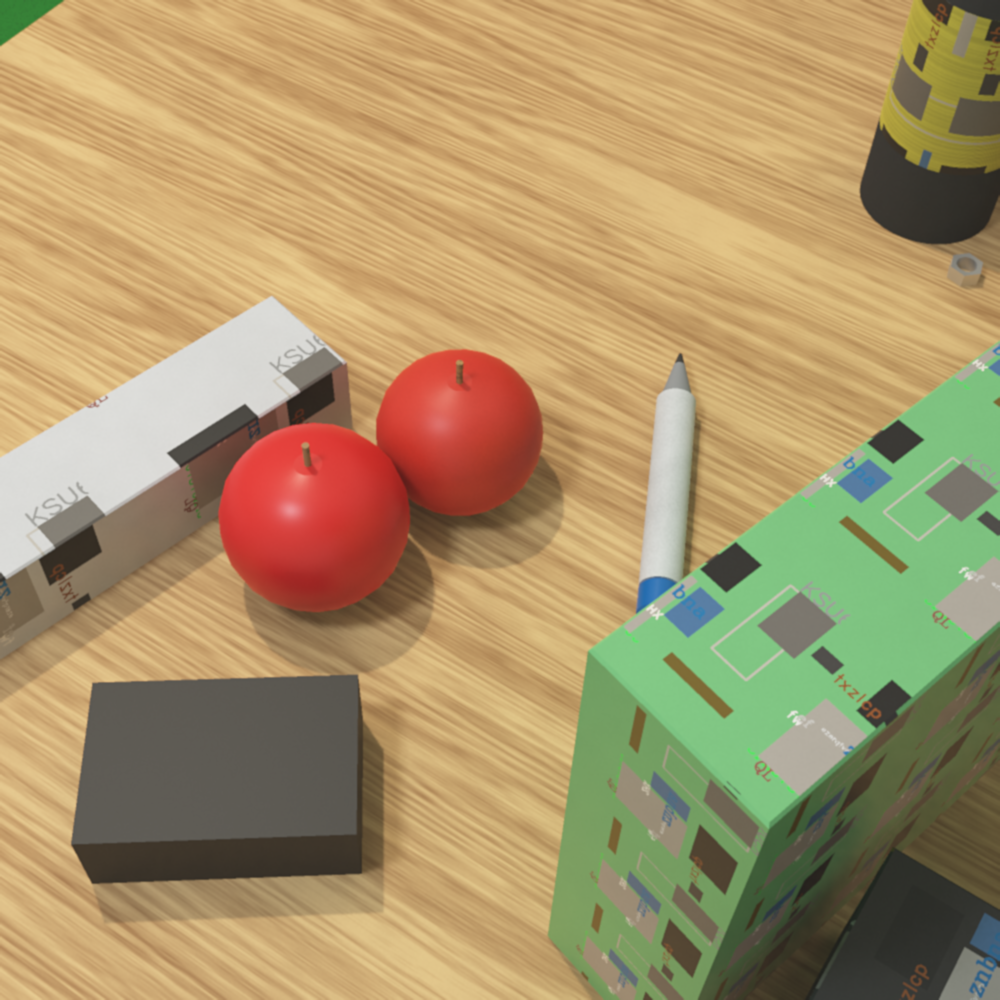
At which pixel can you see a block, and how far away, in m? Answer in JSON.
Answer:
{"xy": [221, 779], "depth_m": 0.454}

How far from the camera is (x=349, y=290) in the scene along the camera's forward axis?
623 millimetres

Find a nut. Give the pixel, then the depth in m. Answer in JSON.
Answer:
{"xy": [966, 264], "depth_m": 0.637}

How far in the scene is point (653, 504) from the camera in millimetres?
543

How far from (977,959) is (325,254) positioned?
1.289 ft

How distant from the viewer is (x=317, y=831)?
1.458ft

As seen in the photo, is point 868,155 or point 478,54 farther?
point 478,54

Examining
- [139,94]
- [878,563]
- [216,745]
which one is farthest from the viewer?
[139,94]

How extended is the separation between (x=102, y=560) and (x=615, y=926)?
0.229 m

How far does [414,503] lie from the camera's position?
0.557m

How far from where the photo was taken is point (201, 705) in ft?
1.538

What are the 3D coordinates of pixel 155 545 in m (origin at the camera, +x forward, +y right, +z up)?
(0.534, -0.126, -0.017)

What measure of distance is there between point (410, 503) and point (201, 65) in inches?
11.18

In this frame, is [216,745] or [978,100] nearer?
[216,745]

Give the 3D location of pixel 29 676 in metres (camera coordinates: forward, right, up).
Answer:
(0.509, -0.164, -0.062)

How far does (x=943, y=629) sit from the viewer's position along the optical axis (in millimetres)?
321

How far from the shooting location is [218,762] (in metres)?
0.457

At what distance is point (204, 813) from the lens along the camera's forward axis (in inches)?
17.60

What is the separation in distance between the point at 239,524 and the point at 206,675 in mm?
59
